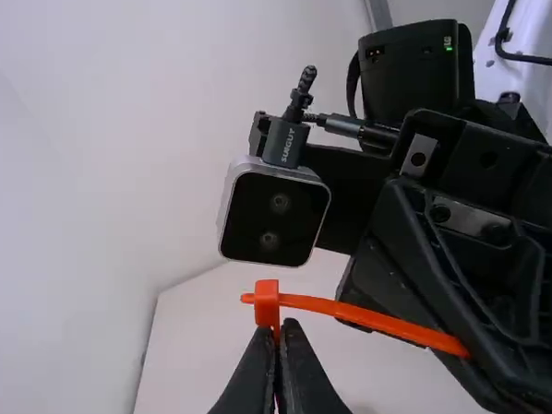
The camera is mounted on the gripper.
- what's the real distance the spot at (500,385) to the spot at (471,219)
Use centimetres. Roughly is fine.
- roughly 7 centimetres
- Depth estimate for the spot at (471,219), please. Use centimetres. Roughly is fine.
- roughly 13 centimetres
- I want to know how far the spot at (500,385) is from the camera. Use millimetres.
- roughly 76 millimetres
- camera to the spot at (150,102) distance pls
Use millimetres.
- roughly 834 millimetres
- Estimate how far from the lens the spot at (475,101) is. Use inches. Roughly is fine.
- roughly 8 inches
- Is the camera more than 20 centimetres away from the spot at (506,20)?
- yes
